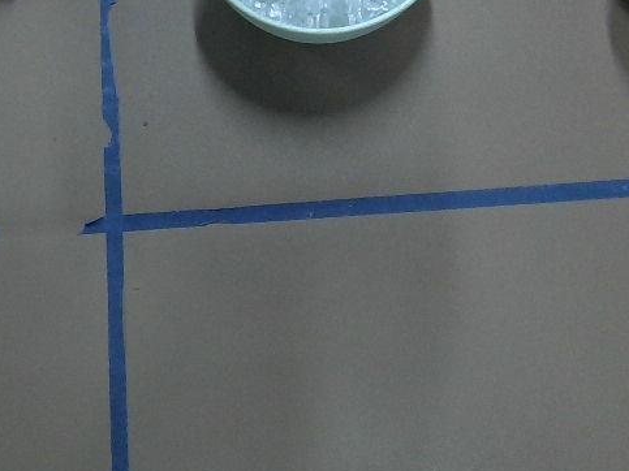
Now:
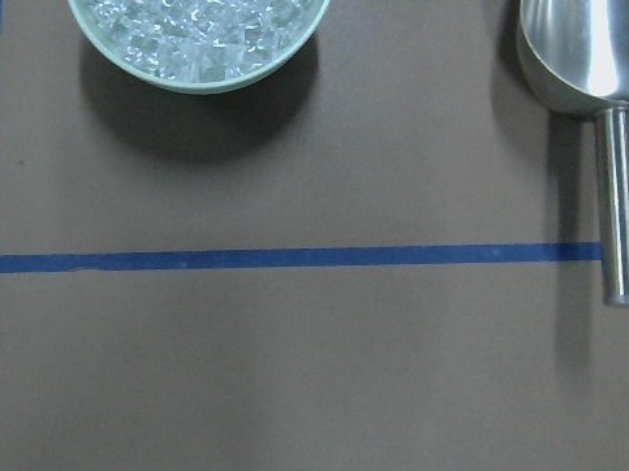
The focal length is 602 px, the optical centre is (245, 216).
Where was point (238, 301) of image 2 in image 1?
[367, 247]
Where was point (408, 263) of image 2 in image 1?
[535, 202]
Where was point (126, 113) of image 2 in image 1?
[244, 71]
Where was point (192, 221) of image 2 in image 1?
[315, 172]
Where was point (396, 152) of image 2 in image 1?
[517, 93]
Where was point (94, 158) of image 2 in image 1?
[215, 116]
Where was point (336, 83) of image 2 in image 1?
[451, 28]
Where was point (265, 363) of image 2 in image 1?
[397, 307]
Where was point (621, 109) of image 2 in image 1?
out of view
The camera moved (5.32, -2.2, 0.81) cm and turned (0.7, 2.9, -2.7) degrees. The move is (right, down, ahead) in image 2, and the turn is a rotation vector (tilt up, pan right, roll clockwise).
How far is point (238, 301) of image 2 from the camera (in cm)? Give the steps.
In image 1: (367, 247)
Lens distortion: small
With the camera's turn undone = (367, 247) rotated by (-0.7, -2.9, 2.7) degrees = (334, 259)
Parallax in x = 334 - 238 = 96 px
Pixels from centre = 334 - 245 = 89 px
Depth = (focal length * move right - pixels from centre * move ahead) / parallax = (602 * 5.32 - 89 * 0.81) / 96 = (3202.64 - 72.09) / 96 = 3130.55 / 96 = 32.6 cm
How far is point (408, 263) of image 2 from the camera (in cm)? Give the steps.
In image 1: (535, 202)
Lens distortion: small
With the camera's turn undone = (535, 202) rotated by (-0.7, -2.9, 2.7) degrees = (498, 222)
Parallax in x = 498 - 408 = 90 px
Pixels from centre = 498 - 245 = 253 px
Depth = (focal length * move right - pixels from centre * move ahead) / parallax = (602 * 5.32 - 253 * 0.81) / 90 = (3202.64 - 204.93) / 90 = 2997.71 / 90 = 33.3 cm
